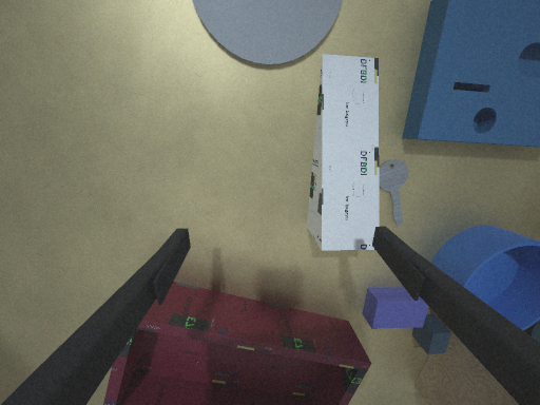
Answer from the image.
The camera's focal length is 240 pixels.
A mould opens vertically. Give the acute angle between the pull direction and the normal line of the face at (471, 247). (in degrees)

89 deg.

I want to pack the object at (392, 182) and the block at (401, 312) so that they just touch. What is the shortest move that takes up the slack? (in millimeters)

63 millimeters.

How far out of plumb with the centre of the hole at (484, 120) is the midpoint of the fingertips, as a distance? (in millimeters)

164 millimeters.

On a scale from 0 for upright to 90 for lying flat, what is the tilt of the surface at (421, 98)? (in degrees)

1 deg.

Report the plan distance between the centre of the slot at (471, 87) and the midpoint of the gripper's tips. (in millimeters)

159 millimeters.

